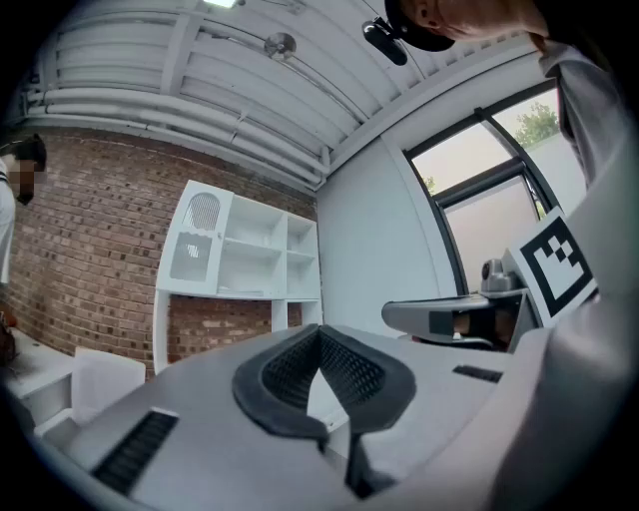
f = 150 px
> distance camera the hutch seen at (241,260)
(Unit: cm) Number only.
103.3
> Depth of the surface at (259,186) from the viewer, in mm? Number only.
1419
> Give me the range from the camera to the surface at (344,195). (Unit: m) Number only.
1.601
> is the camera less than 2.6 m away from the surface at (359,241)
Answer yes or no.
yes
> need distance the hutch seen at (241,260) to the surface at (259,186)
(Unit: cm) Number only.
84.1
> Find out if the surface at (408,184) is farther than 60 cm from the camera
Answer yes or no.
yes
